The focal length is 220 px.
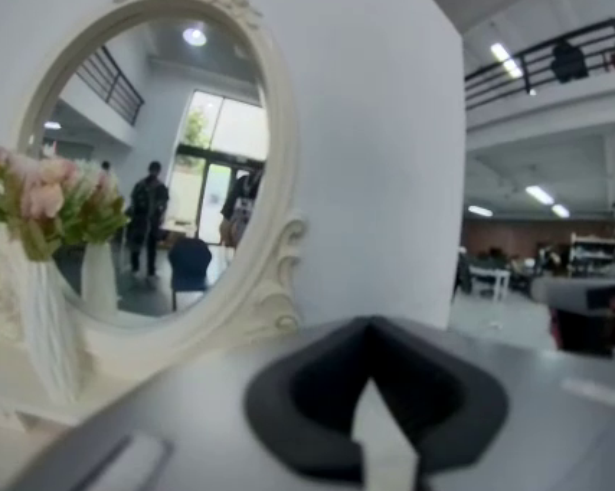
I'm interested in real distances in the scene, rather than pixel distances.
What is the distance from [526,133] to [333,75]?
2.652 meters

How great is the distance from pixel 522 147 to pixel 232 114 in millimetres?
3245

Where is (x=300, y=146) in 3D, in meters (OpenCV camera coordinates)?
(-0.019, -0.182, 0.380)

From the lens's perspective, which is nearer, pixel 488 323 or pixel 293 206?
pixel 293 206

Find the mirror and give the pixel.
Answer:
[149, 173]

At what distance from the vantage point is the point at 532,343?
1962 millimetres

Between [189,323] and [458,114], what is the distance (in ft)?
2.935

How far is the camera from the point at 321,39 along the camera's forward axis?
35.5cm

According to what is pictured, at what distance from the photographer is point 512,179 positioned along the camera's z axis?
275.8 centimetres

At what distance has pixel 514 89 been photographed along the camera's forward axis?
148.7 centimetres

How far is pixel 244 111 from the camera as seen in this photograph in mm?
346

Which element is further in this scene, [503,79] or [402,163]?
[503,79]

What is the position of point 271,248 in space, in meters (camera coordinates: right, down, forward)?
(-0.058, 0.005, 0.359)

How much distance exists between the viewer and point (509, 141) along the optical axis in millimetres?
1624

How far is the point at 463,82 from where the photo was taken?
51.5cm

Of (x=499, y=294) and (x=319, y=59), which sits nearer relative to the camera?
(x=319, y=59)

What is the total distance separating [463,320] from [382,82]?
4162mm

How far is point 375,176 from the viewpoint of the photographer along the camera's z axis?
1.468 feet
